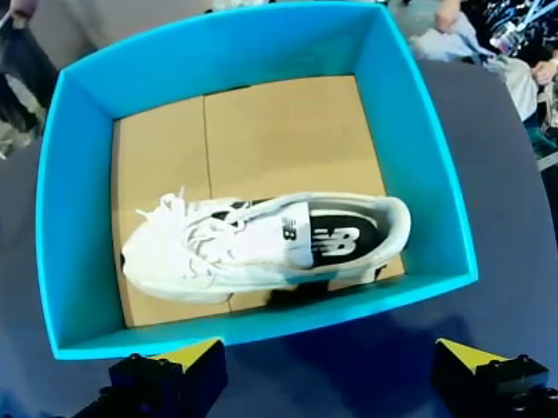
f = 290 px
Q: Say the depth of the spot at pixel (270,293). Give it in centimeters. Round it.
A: 32 centimeters, roughly.
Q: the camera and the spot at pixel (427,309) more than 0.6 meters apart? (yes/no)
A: no
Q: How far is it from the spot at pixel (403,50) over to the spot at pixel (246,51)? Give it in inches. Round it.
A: 7 inches
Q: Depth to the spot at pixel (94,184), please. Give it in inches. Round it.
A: Its depth is about 12 inches.
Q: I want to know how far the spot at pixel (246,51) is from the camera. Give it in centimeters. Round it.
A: 31 centimeters from the camera.
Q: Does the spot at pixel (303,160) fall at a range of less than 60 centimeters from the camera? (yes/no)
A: yes
